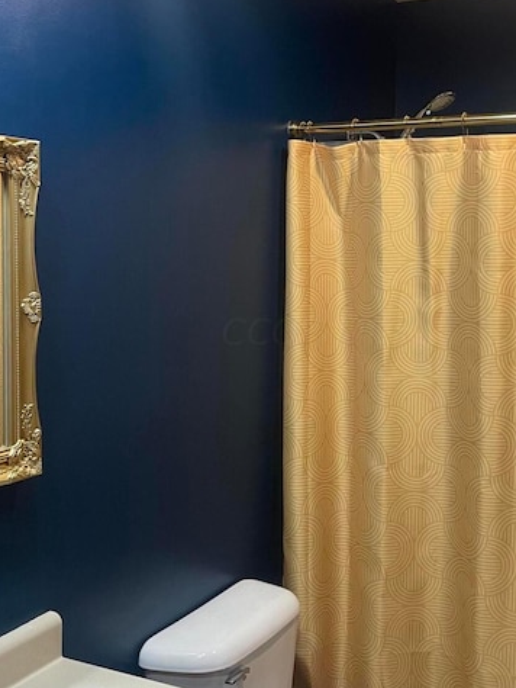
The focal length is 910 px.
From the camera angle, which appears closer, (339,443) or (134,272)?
(134,272)

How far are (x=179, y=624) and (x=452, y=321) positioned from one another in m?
0.98

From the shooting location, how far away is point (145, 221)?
6.21 ft

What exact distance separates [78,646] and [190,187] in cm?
98

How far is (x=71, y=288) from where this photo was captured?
1716 mm

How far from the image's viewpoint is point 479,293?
2251mm

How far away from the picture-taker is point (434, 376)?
2331 millimetres

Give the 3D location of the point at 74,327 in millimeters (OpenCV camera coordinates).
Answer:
(-341, -32, 1730)

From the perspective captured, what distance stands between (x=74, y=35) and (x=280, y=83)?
0.80 meters

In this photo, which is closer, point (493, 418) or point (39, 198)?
point (39, 198)

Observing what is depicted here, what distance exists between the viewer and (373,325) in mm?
2395

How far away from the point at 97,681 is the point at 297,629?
93cm

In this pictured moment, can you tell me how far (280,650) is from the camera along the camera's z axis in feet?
6.93

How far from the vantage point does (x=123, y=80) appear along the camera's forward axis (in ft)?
5.95

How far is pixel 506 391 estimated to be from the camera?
2.24 meters

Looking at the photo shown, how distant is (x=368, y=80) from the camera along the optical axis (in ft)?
9.50

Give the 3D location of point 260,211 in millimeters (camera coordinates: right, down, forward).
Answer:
(6, -338, 2326)

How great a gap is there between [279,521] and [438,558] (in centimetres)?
44

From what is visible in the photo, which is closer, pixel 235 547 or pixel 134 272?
pixel 134 272

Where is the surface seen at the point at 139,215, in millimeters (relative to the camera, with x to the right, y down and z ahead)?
(-239, -262, 1874)

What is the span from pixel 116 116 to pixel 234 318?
62 cm
